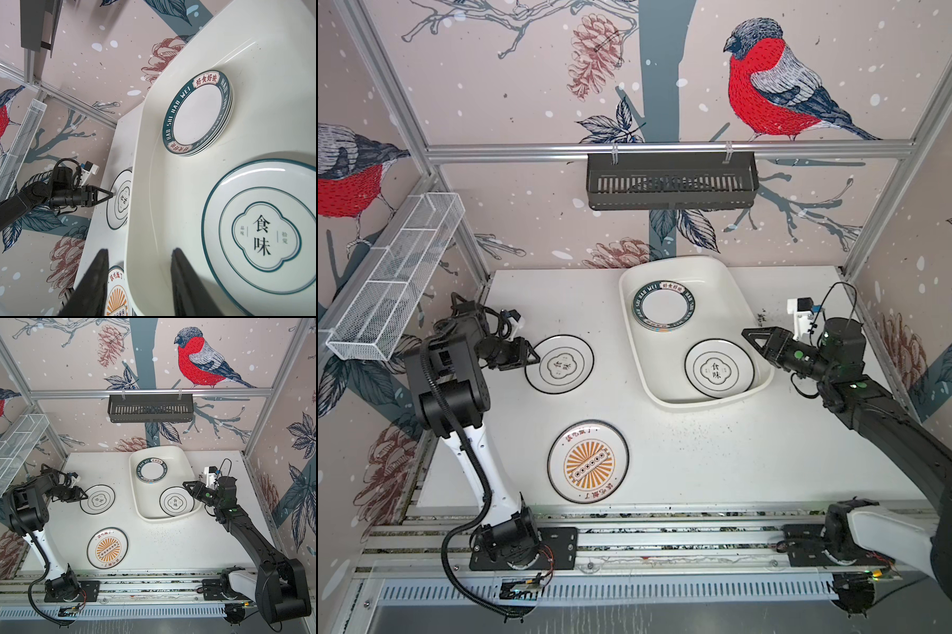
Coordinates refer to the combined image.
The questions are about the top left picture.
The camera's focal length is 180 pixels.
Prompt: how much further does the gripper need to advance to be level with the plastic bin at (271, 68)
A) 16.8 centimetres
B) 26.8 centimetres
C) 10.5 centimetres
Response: B

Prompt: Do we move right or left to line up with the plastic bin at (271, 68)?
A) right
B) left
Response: A

